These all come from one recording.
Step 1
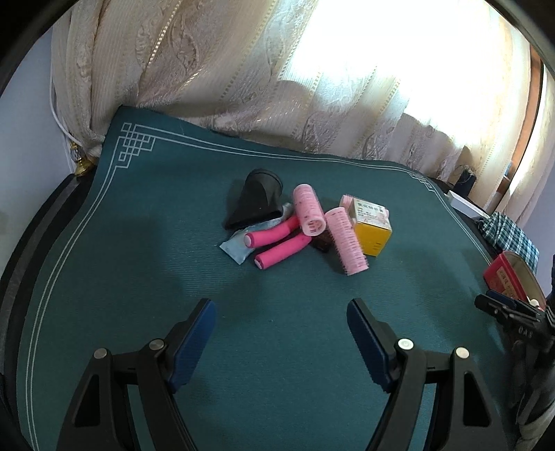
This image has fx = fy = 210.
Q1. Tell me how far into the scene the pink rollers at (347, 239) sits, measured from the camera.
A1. Maybe 207 mm.

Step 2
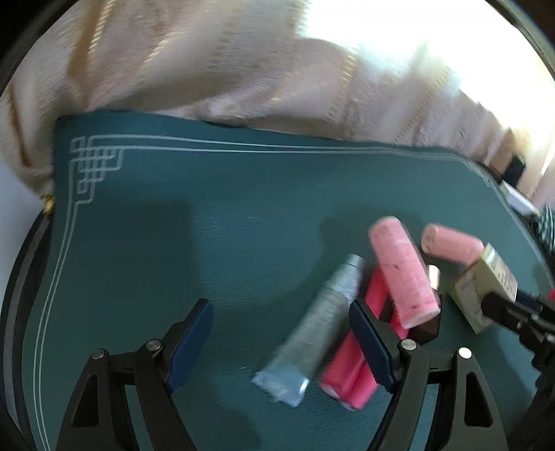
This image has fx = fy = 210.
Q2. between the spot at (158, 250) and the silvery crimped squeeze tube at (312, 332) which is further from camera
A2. The spot at (158, 250), it's more distant.

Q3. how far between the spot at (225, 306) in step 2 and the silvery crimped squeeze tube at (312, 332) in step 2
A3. approx 56 mm

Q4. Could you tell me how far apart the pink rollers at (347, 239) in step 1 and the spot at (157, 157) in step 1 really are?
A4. Best guess: 343 mm.

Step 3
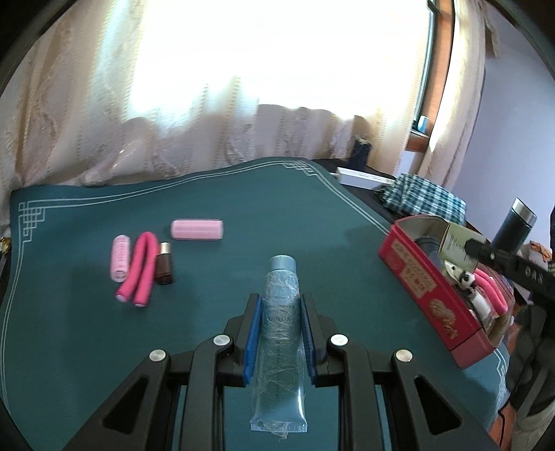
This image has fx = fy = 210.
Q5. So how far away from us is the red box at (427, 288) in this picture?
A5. 227 mm or so.

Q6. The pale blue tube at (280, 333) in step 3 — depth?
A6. Roughly 96 mm from the viewpoint.

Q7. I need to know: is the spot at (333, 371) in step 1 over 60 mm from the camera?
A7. yes

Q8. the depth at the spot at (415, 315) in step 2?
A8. The depth is 92 mm.

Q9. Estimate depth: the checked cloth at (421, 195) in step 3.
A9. The depth is 404 mm.

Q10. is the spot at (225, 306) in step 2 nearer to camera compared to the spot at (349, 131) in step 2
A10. yes

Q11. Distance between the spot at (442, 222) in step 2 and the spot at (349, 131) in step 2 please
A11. Around 178 mm, point to point.

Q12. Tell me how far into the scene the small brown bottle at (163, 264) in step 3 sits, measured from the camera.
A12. Depth: 229 mm.

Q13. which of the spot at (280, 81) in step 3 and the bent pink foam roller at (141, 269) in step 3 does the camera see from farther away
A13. The farther one is the spot at (280, 81) in step 3.

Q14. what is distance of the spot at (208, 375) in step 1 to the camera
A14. The spot at (208, 375) in step 1 sits about 131 mm away.

